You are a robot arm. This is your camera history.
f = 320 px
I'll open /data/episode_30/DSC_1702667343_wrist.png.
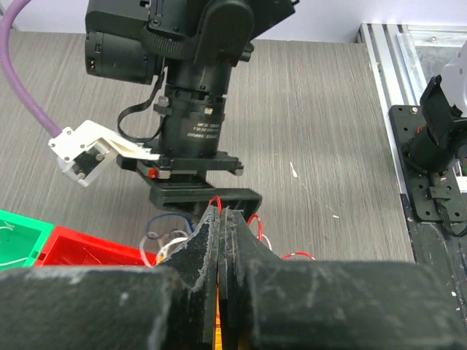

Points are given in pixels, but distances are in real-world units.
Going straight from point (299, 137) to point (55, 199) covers 0.372 m.
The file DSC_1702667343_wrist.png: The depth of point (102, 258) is 0.355 m.
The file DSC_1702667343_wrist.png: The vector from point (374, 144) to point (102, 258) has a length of 0.419 m.
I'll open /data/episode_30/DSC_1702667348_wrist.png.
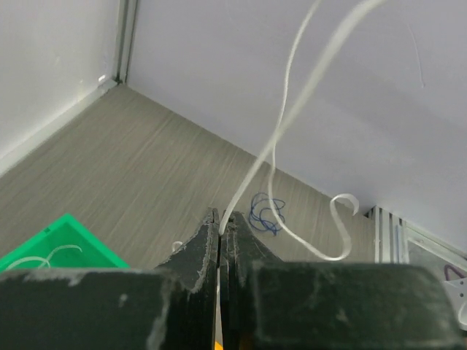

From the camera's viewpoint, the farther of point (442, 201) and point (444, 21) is point (442, 201).
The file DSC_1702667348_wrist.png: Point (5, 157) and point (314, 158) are 0.641 m apart.
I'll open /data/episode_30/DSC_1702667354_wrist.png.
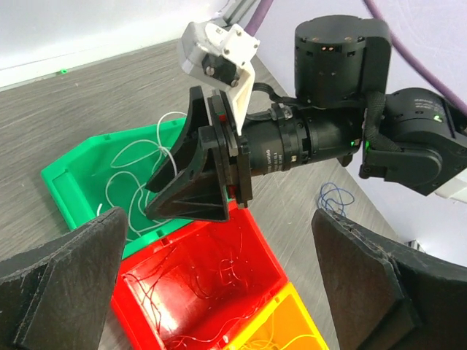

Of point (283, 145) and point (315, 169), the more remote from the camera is point (315, 169).
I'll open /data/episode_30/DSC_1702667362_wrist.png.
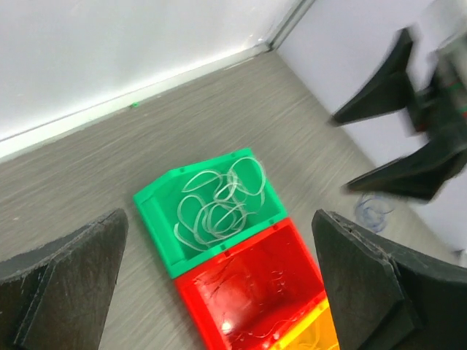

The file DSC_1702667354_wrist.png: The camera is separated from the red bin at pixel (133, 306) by 0.301 m.
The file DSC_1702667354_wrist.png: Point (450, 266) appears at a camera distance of 0.078 m.
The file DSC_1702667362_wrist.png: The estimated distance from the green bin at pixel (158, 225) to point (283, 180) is 0.287 m.
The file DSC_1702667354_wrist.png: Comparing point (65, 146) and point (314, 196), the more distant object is point (314, 196).
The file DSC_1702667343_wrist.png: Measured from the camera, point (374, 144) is 0.494 m away.
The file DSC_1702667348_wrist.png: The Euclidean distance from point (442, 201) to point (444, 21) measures 0.414 m.
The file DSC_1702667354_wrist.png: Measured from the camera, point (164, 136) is 0.388 m away.
